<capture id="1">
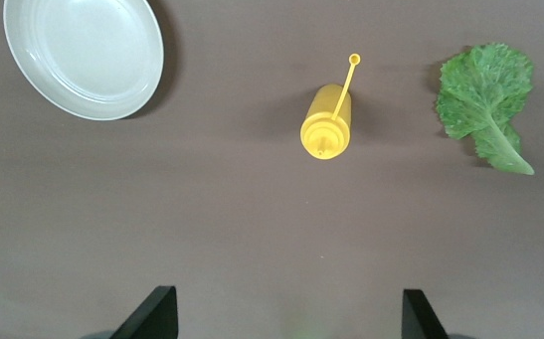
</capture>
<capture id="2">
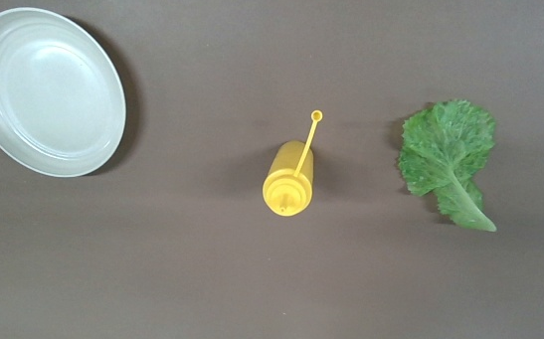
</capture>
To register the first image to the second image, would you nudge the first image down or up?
down
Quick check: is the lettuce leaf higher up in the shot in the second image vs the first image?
no
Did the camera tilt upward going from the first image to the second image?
yes
